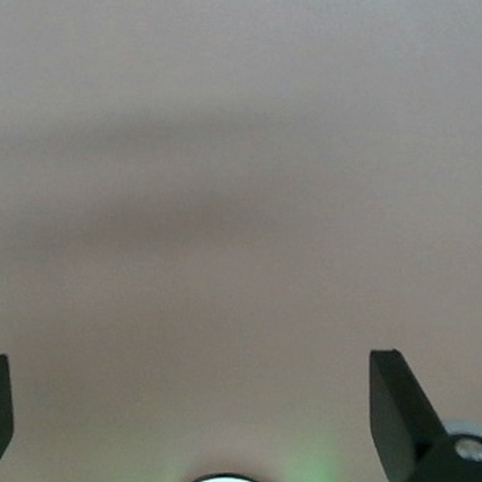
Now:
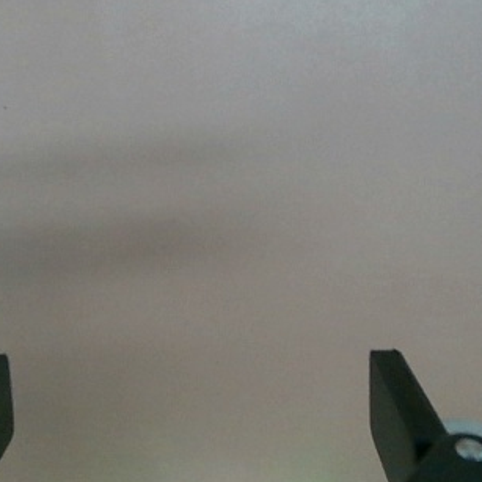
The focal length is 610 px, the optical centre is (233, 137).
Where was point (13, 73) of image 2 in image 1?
[3, 37]
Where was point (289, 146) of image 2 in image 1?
[285, 108]
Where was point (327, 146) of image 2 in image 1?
[324, 108]
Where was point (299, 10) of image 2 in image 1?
out of view
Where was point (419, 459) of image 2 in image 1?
on the gripper
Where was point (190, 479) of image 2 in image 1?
[192, 442]
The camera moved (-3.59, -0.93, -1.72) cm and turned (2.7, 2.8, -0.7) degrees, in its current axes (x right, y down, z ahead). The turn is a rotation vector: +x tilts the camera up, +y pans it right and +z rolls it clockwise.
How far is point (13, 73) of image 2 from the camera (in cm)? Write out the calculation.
In image 1: (3, 37)
Lens distortion: small
Corrected for the turn = (3, 37) rotated by (-2.7, -2.8, 0.7) degrees = (-29, 62)
Parallax in x = -29 - 13 = -42 px
Pixels from centre = -29 - 233 = -262 px
Depth = (focal length × move right - pixels from centre × move ahead) / parallax = (610 × (-3.59) - (-262) × (-1.72)) / (-42) = (-2189.9 - 450.64) / (-42) = -2640.54 / (-42) = 62.9 cm
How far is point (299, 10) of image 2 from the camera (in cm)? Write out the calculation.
In image 1: out of view, so can't triangulate
Estimated depth ≈ 62.3 cm
